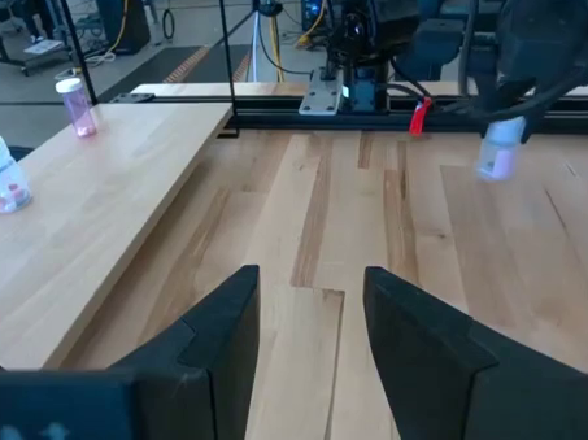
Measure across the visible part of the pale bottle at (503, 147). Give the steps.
Real span: about 3.3 cm
Edge pixels: (482, 142), (517, 151)
Span in pixels = sqrt((517 - 482)^2 + (151 - 142)^2) = 36 px
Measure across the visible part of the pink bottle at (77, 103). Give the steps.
Real span: about 6.7 cm
Edge pixels: (65, 77), (91, 134)
Span in pixels = sqrt((91 - 65)^2 + (134 - 77)^2) = 63 px
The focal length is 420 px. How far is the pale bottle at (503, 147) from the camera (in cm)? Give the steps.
Distance = focal length * real span / span in pixels = 420 * 3.3 / 36 = 38.5 cm
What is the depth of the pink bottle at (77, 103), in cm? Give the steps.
Distance = focal length * real span / span in pixels = 420 * 6.7 / 63 = 44.7 cm
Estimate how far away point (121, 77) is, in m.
3.27
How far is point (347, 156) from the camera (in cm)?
48.4
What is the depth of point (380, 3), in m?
0.44
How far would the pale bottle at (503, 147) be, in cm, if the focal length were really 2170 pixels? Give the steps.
Distance = focal length * real span / span in pixels = 2170 * 3.3 / 36 = 198.9 cm
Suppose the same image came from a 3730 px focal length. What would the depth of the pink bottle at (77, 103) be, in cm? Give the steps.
Distance = focal length * real span / span in pixels = 3730 * 6.7 / 63 = 396.7 cm
